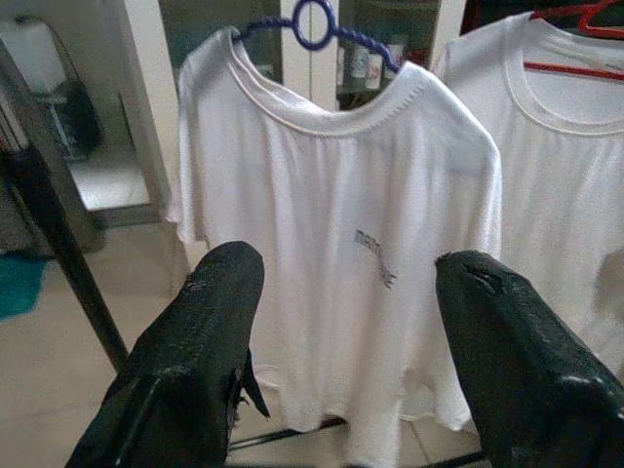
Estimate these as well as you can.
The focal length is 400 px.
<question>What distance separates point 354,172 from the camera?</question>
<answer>The camera is 38.5 cm from point 354,172.</answer>
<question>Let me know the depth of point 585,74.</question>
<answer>Looks like 45.4 cm.</answer>
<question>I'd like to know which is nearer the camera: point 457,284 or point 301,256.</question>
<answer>That would be point 457,284.</answer>
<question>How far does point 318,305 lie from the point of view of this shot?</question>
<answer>The depth is 49.3 cm.</answer>
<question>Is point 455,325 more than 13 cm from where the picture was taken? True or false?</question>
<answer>False.</answer>
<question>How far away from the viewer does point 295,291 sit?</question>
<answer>The camera is 49.2 cm from point 295,291.</answer>
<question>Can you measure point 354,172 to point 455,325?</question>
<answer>approx 30.4 cm</answer>
